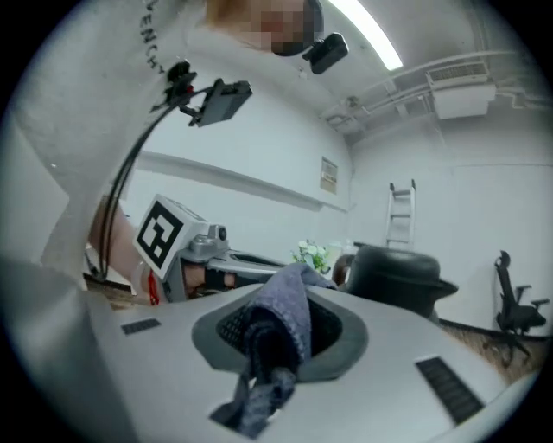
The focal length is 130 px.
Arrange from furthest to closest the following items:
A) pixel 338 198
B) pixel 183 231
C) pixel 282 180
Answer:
1. pixel 338 198
2. pixel 282 180
3. pixel 183 231

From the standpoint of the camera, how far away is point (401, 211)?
5.190ft

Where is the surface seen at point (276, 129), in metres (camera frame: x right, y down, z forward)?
(-0.062, -1.179, 1.499)

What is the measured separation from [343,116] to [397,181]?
1.517 metres

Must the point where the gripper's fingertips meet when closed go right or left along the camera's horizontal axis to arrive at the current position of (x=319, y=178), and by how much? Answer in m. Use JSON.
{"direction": "right", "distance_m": 0.592}

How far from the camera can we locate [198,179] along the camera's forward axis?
1.226 meters

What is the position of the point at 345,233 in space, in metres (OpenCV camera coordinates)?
(1.267, 0.258, 2.415)

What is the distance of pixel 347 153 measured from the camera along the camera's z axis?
2.279m

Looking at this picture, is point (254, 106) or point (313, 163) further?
point (313, 163)

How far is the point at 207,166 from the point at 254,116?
0.850 meters

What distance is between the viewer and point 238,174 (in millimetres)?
1353

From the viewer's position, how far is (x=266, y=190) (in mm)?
1607

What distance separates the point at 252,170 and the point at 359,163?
219.1cm

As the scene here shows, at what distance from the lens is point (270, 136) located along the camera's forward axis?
1472 mm

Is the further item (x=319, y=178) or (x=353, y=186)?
(x=353, y=186)

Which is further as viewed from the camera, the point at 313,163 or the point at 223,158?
the point at 313,163

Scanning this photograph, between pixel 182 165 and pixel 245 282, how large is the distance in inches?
61.26

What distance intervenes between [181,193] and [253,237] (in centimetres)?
95.3

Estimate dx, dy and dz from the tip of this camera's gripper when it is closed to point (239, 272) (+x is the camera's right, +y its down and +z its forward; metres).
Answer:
(-0.034, -0.001, 0.016)

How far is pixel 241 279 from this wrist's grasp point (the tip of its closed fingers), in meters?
0.038

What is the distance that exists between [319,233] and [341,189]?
90.7 cm

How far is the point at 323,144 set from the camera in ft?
6.320

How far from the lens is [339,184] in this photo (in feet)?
7.038

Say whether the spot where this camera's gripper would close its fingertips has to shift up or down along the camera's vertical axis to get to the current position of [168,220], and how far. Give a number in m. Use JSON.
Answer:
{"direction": "up", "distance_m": 0.053}

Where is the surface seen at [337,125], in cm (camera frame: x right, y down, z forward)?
(114.4, -190.6, 218.8)

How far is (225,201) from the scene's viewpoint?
1.381 metres

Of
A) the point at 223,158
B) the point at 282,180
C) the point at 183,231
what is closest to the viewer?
the point at 183,231
